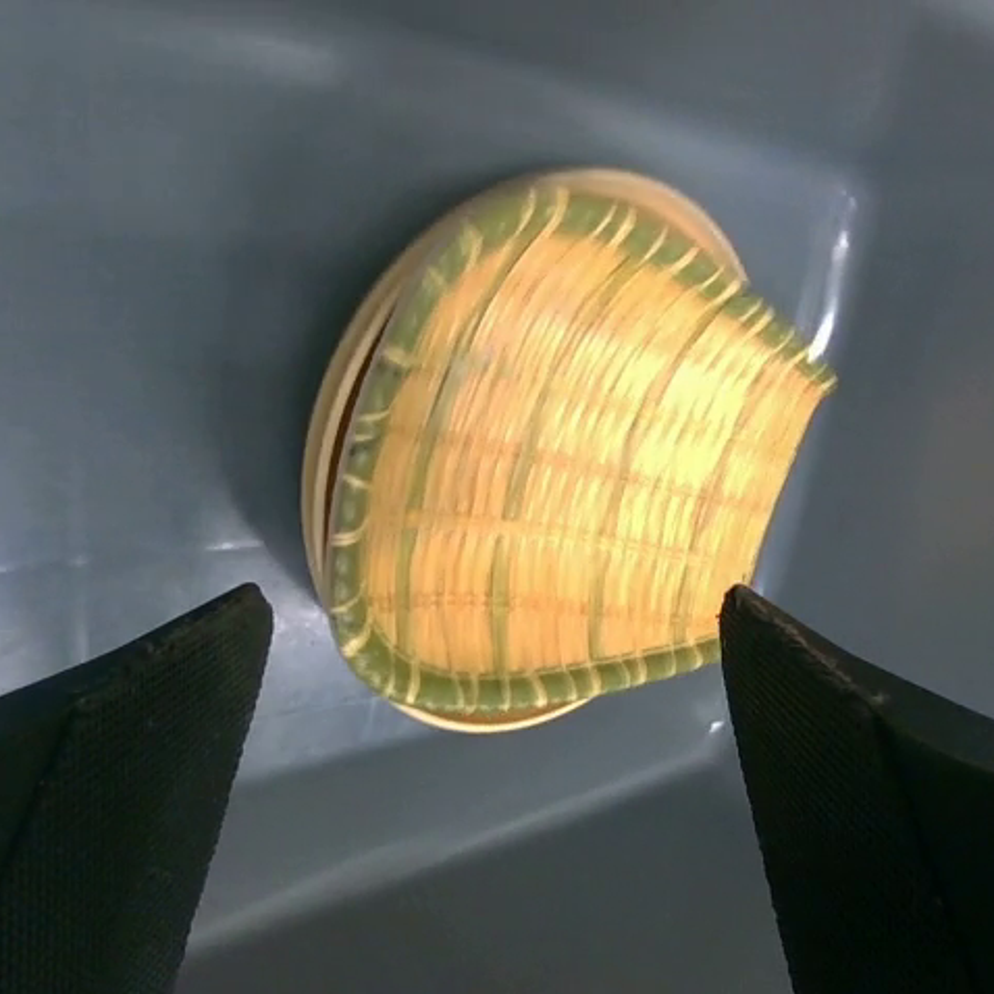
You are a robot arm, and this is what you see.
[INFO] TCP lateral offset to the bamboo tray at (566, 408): right 0.8 in
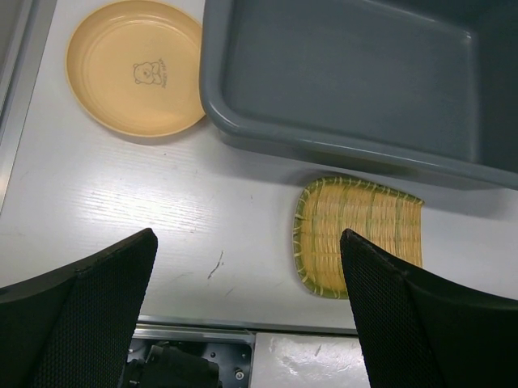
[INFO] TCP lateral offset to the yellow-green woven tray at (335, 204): right 4.5 in
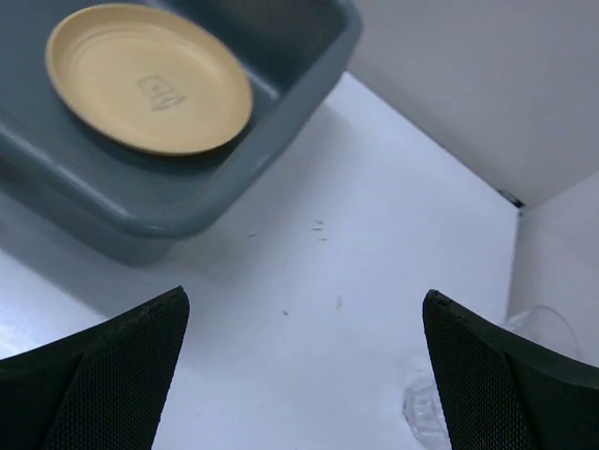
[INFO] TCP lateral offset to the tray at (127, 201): left 4.2 in
